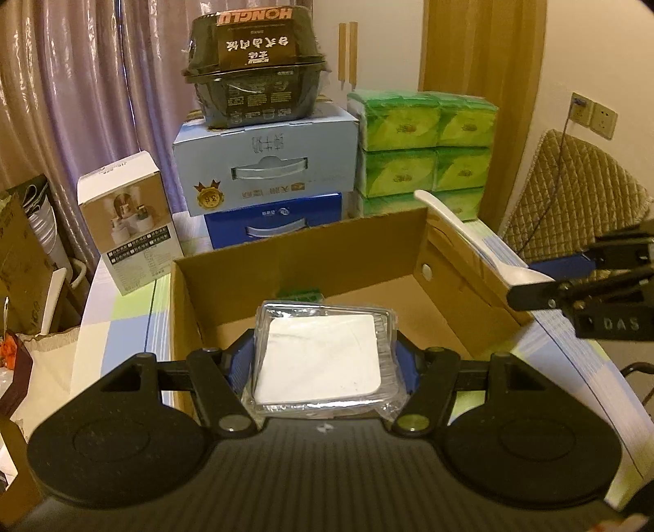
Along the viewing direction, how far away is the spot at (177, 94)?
105.3cm.
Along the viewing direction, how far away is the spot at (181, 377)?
8.7cm.
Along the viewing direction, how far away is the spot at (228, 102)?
35.7cm.
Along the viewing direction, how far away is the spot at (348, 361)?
12.9cm.
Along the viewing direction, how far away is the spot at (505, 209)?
97.3cm.
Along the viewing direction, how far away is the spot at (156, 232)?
41.7cm.
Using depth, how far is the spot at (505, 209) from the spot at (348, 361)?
109.1cm.
